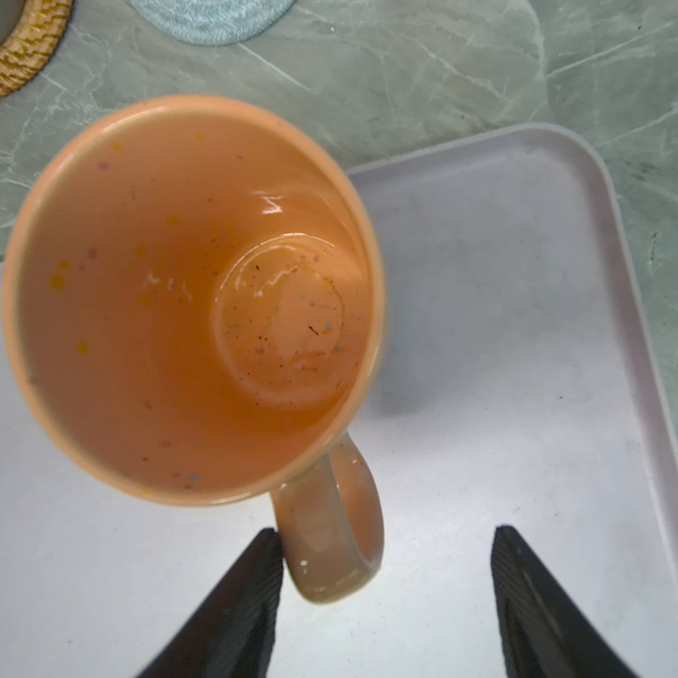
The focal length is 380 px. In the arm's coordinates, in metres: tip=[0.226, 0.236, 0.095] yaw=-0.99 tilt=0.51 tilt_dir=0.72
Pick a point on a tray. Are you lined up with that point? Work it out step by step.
Tray: at (533, 328)
Where the gripper would land: (382, 545)
Gap right in the picture ~ 0.063 m
Gap up in the picture ~ 0.053 m
Picture right, in the arm's axes = (cos(yaw), sin(yaw)) = (cos(-0.99), sin(-0.99)) = (0.549, -0.836)
Picture up, in the arm's axes = (-sin(yaw), cos(yaw)) = (0.836, 0.549)
Move = gap right * picture right + gap up * picture up = 0.063 * (0.549, -0.836) + 0.053 * (0.836, 0.549) = (0.079, -0.024) m
Target = tip + move = (0.226, 0.236) + (0.079, -0.024) = (0.305, 0.212) m
Length of the move = sqrt(0.079**2 + (-0.024)**2) = 0.083 m
Lined up (within 0.02 m)? 0.083 >= 0.02, so no
